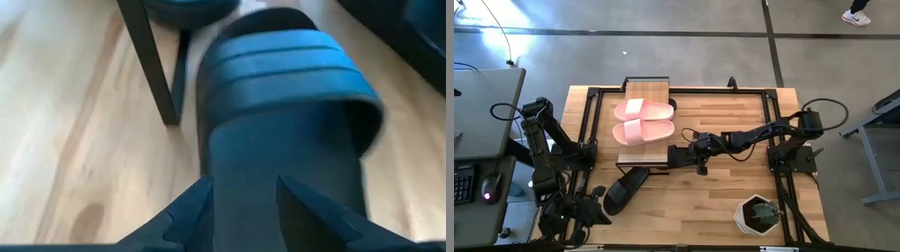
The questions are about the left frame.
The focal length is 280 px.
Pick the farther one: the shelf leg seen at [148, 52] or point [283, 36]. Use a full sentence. In terms of distance to the camera, between the shelf leg seen at [148, 52] and point [283, 36] the larger belongs to point [283, 36].
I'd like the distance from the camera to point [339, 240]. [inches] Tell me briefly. The range from the camera to point [339, 240] is 2.3 inches.
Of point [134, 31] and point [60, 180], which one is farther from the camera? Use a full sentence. In terms of distance to the camera, between point [60, 180] and point [134, 31] the larger belongs to point [60, 180].
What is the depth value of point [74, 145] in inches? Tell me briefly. The distance from the camera to point [74, 145] is 7.6 inches.
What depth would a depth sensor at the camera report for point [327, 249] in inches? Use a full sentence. The estimated depth of point [327, 249] from the camera is 2.5 inches.
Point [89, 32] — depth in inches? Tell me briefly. Looking through the camera, point [89, 32] is about 10.0 inches away.
